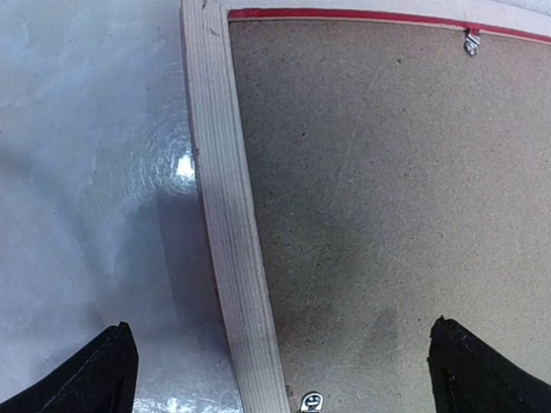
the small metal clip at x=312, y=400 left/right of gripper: right
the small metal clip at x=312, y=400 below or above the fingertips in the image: below
